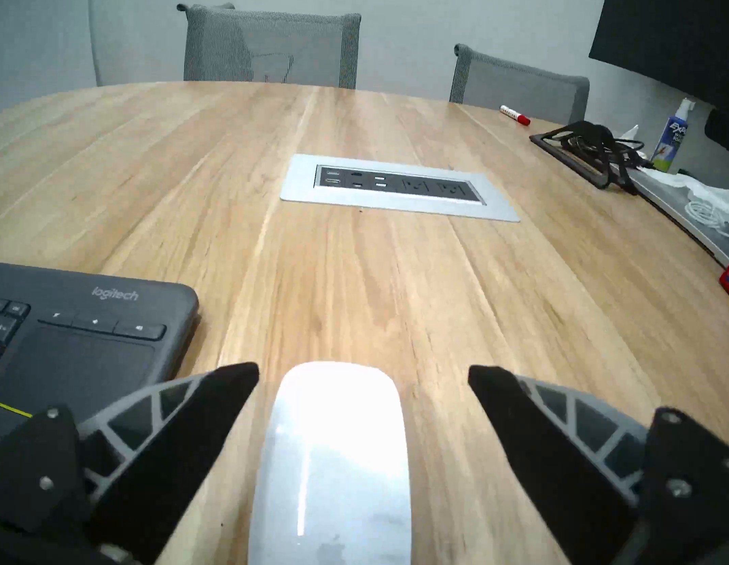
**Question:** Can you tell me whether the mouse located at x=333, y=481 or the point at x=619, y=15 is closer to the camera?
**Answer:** mouse located at x=333, y=481

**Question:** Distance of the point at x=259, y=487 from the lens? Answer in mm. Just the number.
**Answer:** 115

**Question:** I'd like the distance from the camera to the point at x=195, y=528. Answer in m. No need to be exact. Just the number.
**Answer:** 0.11

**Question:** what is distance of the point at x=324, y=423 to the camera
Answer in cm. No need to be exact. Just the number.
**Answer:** 14

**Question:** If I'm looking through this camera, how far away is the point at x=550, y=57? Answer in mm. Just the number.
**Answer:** 2106

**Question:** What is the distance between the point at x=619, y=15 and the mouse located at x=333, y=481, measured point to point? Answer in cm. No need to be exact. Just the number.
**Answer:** 138

